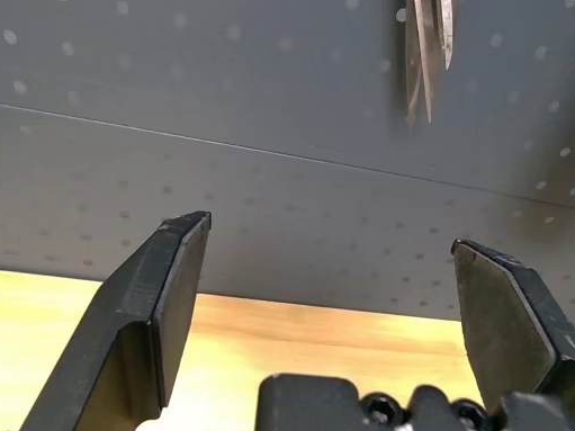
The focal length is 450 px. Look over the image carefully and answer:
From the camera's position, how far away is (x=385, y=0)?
18.6 centimetres

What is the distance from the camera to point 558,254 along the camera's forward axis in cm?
29.6

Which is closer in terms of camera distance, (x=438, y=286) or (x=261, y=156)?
(x=261, y=156)

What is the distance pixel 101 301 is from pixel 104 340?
11mm

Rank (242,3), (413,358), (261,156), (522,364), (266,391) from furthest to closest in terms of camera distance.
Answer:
(413,358)
(261,156)
(242,3)
(522,364)
(266,391)

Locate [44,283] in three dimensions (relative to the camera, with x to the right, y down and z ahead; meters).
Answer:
(-0.160, 0.045, 0.296)

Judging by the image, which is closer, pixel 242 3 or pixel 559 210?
pixel 242 3

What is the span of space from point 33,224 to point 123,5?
0.140 metres

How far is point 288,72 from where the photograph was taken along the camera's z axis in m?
0.206

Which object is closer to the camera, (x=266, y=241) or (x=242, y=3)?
(x=242, y=3)

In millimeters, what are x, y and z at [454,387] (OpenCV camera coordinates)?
(108, 112, 280)

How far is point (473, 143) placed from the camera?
23.5 centimetres

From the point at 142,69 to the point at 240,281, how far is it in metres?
0.149

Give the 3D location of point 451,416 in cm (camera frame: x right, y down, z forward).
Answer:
(2.2, 2.7, 5.8)

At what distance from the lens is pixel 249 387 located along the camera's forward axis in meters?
0.264

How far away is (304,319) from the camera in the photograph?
12.13 inches

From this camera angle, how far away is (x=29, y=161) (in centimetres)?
23.0

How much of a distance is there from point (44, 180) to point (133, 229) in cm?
5.2

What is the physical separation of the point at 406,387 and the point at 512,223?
12.5 cm

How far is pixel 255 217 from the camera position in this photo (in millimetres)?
261

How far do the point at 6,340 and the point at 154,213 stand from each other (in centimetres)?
11.8

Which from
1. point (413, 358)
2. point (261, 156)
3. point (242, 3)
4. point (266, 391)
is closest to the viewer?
point (266, 391)

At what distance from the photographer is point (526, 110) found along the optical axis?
0.224 metres
